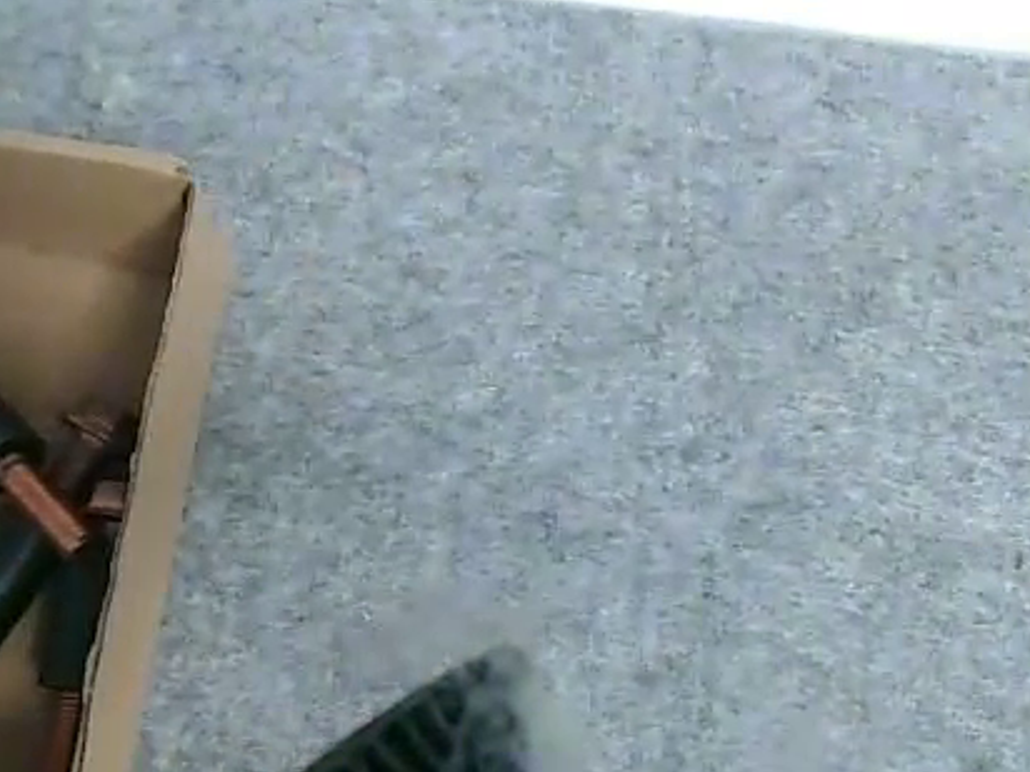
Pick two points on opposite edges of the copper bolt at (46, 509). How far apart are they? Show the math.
True size ~ 2.8 cm
Endpoints: (2, 461), (80, 546)
Apparent size = sqrt((80 - 2)**2 + (546 - 461)**2) = 115 px
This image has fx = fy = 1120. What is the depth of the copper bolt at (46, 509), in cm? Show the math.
Distance = focal length * true size / apparent size = 1120 * 2.8 / 115 = 27.3 cm
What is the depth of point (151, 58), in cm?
33.1
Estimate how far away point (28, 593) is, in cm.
26.7
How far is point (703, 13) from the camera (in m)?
0.360
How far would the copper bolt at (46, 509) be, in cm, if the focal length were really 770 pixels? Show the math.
Distance = focal length * true size / apparent size = 770 * 2.8 / 115 = 18.7 cm
